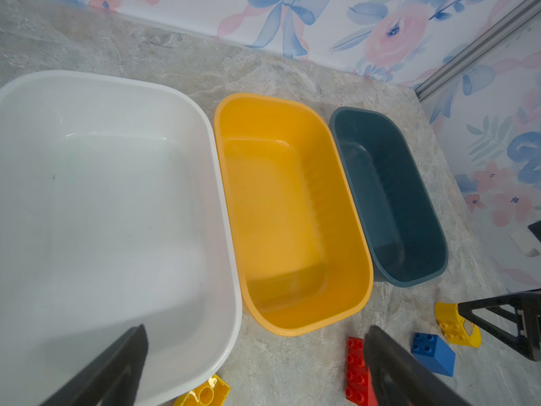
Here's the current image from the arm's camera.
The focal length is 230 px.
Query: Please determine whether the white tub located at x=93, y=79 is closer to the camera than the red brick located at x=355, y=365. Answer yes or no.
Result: yes
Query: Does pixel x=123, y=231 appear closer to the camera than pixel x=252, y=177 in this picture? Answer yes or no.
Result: yes
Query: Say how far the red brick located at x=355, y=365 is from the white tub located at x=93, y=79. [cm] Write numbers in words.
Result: thirty-nine centimetres
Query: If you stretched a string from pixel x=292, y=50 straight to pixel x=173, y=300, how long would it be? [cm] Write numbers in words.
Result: forty-seven centimetres
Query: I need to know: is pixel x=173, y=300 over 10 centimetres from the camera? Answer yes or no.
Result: yes
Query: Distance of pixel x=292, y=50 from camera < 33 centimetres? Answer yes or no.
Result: no
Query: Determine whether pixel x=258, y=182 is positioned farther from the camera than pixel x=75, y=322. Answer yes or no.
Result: yes
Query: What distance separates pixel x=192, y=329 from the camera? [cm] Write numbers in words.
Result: twenty-two centimetres
